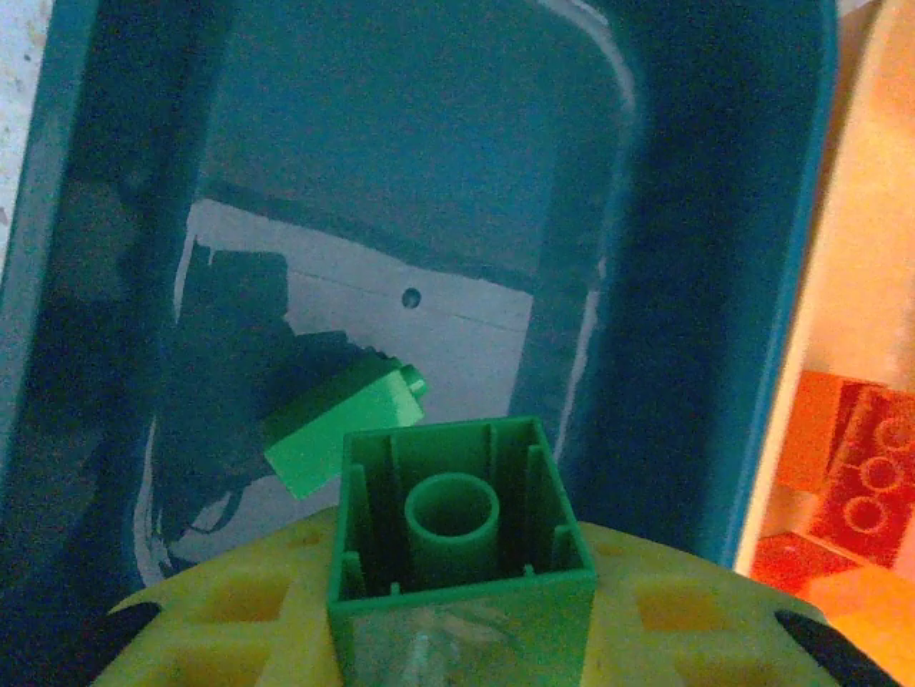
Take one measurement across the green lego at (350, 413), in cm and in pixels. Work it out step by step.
Actual span ≈ 4.3 cm
Opposite edges: (273, 466), (417, 369)
Span in the image = sqrt((417 - 273)^2 + (466 - 369)^2) = 174 px
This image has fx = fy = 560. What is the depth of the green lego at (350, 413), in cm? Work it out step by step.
Depth = focal length * actual span / span in the image = 560 * 4.3 / 174 = 13.8 cm
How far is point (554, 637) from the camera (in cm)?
6.7
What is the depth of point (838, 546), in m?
0.205
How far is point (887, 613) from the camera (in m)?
0.223
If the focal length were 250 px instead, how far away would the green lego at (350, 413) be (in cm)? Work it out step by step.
Depth = focal length * actual span / span in the image = 250 * 4.3 / 174 = 6.2 cm
